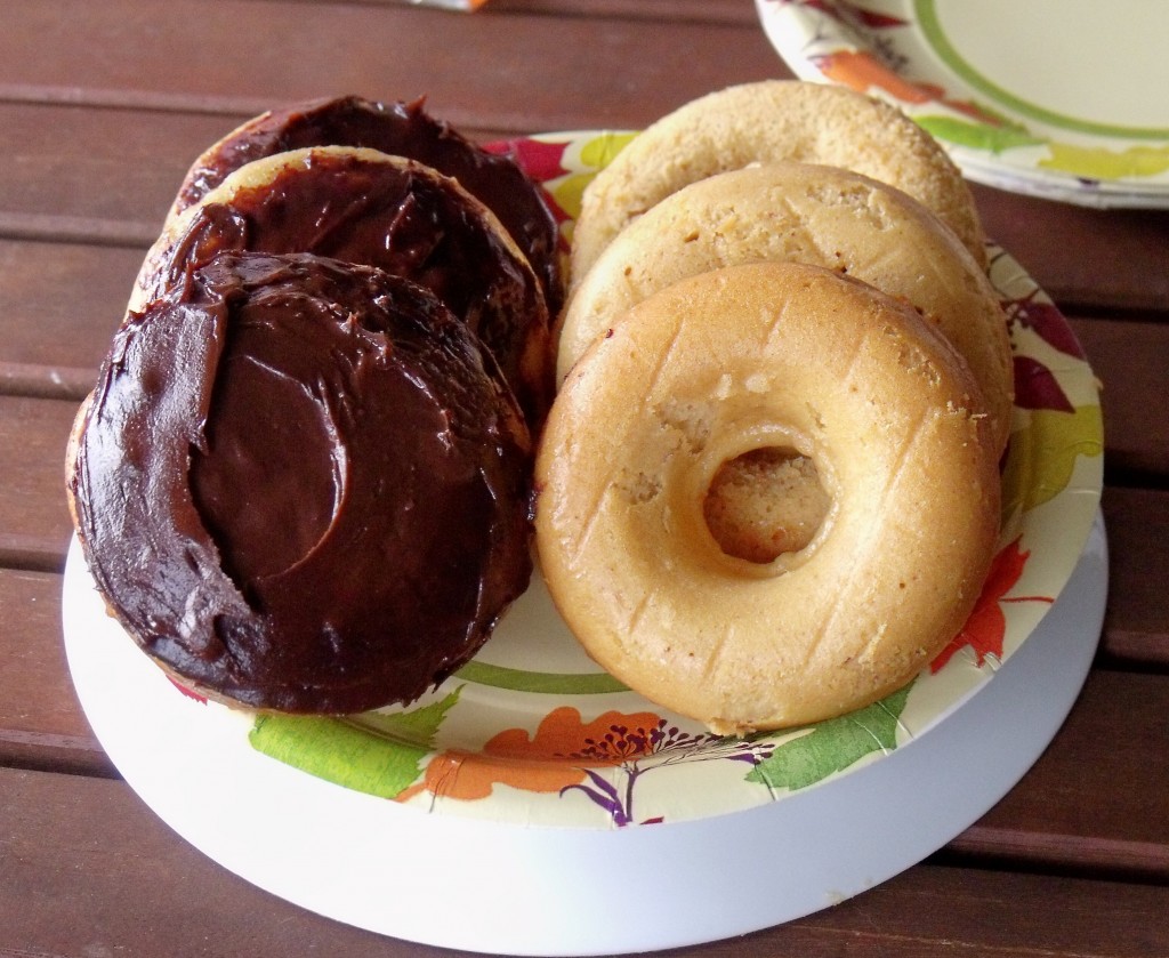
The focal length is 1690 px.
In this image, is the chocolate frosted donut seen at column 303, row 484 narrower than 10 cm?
Yes.

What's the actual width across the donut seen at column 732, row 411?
8.3 cm.

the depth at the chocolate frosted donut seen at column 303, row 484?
29.2 cm.

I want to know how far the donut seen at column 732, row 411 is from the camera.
30.6 cm.

